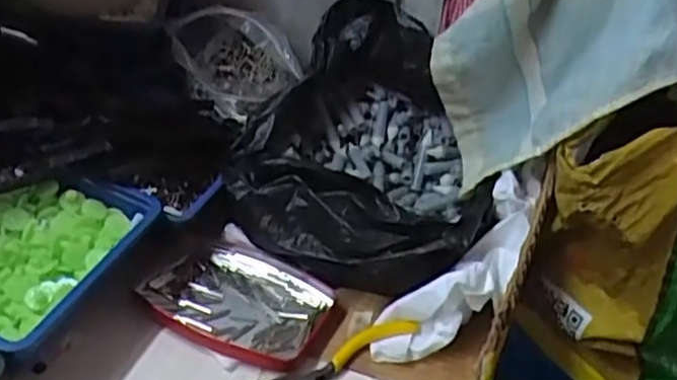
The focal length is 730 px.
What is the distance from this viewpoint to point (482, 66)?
510 mm

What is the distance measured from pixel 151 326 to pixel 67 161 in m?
0.120

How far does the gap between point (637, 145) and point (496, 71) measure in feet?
0.476

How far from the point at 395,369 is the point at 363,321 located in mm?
42

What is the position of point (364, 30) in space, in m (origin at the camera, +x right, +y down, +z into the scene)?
(0.022, -0.130, 0.595)

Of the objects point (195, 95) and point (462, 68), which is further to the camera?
point (195, 95)

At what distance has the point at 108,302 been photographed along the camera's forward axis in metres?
0.459

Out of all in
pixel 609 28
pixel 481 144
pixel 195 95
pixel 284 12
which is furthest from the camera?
pixel 284 12

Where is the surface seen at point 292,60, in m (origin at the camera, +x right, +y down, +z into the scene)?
(-0.040, -0.114, 0.639)

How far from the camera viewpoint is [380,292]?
1.627 feet

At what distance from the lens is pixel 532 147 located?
1.570ft

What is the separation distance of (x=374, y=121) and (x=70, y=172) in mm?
243

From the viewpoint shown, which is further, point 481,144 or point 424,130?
point 424,130

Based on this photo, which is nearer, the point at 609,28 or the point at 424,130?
the point at 609,28

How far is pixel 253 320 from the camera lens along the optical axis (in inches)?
18.70

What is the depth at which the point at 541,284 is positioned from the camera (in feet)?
1.744

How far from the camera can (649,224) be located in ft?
1.369

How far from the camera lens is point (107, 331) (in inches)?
17.85

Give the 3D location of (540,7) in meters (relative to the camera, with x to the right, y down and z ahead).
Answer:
(0.131, -0.119, 0.473)

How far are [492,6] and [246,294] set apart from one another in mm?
252

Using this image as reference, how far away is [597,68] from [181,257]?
0.299 metres

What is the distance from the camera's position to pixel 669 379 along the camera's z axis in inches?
19.70

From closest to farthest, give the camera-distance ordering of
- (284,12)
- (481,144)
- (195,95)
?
(481,144), (195,95), (284,12)
